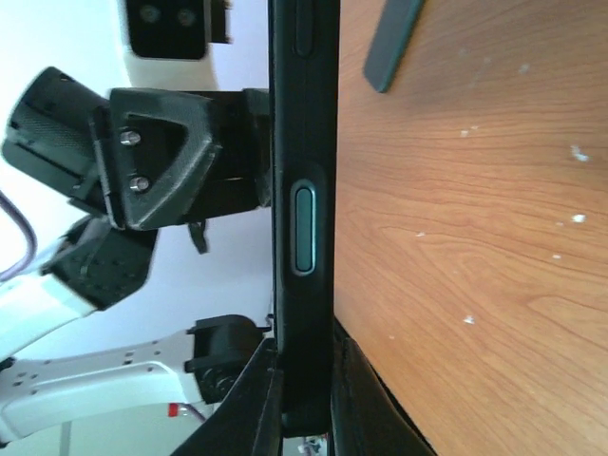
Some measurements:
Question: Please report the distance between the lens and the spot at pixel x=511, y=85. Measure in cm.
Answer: Around 22 cm.

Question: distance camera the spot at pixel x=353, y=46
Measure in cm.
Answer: Around 48 cm.

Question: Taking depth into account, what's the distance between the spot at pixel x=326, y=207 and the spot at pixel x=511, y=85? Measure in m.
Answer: Around 0.21 m.

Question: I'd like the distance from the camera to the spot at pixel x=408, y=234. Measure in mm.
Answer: Around 313 mm.

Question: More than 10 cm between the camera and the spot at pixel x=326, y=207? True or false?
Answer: False.

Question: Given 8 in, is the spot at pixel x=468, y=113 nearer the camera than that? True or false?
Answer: False.

